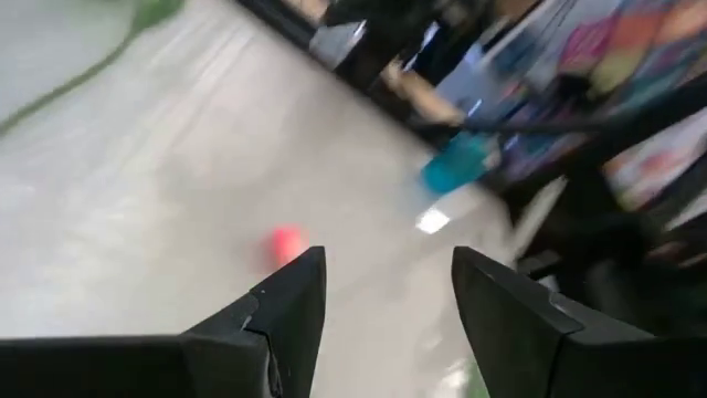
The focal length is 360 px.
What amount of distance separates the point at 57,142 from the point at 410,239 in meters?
0.364

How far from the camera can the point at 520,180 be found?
638 millimetres

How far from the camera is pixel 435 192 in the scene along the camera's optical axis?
551 millimetres

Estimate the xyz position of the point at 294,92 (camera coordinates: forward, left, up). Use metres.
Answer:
(0.465, 0.082, 0.143)

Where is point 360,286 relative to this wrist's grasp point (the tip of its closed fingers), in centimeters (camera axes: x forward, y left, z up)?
(26.3, 0.7, -6.9)

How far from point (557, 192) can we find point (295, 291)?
2.062 ft

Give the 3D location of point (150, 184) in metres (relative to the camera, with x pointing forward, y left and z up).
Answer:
(0.294, 0.171, 0.015)

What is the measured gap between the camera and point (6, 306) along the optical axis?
0.207m

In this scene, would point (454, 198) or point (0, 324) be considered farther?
point (454, 198)

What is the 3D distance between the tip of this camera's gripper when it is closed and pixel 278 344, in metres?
0.053

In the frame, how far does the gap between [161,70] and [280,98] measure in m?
0.132

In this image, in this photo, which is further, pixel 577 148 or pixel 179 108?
pixel 577 148

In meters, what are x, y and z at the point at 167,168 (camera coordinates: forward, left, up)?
(0.310, 0.165, 0.029)

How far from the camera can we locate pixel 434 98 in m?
0.697

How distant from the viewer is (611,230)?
2.332 feet

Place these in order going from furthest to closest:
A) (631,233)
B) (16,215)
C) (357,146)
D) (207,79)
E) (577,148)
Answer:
(631,233) > (577,148) > (357,146) > (207,79) > (16,215)

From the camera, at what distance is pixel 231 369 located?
45 millimetres

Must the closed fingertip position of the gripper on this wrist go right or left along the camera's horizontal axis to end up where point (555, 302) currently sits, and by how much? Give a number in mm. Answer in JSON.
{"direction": "right", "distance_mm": 29}

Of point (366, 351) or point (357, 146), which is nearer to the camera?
point (366, 351)

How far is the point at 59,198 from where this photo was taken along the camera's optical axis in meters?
0.250

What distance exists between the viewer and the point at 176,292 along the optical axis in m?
0.265

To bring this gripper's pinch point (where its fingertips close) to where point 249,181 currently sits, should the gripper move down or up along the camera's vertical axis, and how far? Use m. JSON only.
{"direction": "up", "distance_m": 0.039}

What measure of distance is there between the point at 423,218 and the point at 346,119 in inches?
6.91

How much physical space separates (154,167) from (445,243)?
1.203 ft

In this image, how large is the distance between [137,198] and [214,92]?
0.156 metres

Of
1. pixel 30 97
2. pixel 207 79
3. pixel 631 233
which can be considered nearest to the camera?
pixel 30 97

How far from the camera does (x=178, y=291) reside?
266 millimetres
